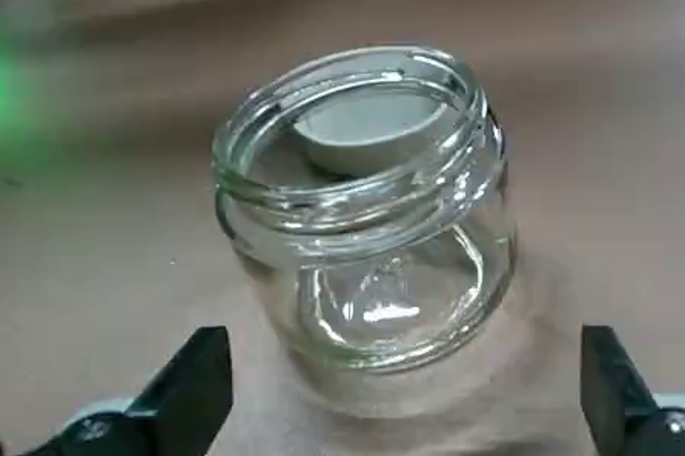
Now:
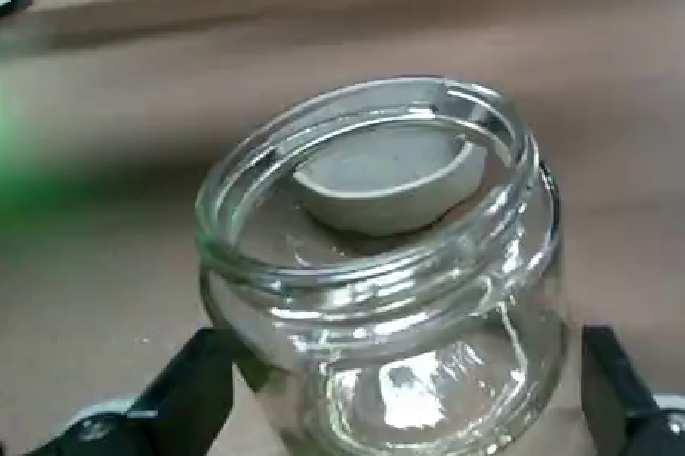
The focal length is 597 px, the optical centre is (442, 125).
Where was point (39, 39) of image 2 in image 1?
[47, 8]
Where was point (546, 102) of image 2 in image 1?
[520, 66]
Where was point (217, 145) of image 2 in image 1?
[222, 104]
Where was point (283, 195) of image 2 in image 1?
[286, 135]
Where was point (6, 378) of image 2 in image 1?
[50, 294]
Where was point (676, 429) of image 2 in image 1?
on the gripper
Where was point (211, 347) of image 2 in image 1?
on the gripper
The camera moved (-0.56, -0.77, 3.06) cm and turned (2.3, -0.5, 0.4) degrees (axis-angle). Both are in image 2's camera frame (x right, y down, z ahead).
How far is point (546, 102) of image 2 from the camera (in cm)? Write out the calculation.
Same point in image 1: (520, 66)
Lens distortion: small
With the camera's turn undone = (520, 66) rotated by (-2.3, 0.5, -0.4) degrees = (525, 90)
Parallax in x = 525 - 546 = -21 px
Pixels from centre = 525 - 442 = 83 px
Depth = (focal length × move right - pixels from centre × move ahead) / parallax = (597 × (-0.56) - 83 × 3.06) / (-21) = (-334.32 - 253.98) / (-21) = -588.3 / (-21) = 28.0 cm
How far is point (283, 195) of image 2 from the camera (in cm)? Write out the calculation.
Same point in image 1: (286, 135)
Lens distortion: small
With the camera's turn undone = (286, 135) rotated by (-2.3, 0.5, -0.4) degrees = (291, 160)
Parallax in y = 160 - 195 = -35 px
Pixels from centre = 160 - 125 = 35 px
Depth = (focal length × move down - pixels from centre × move ahead) / parallax = (597 × (-0.77) - 35 × 3.06) / (-35) = (-459.69 - 107.1) / (-35) = -566.79 / (-35) = 16.2 cm
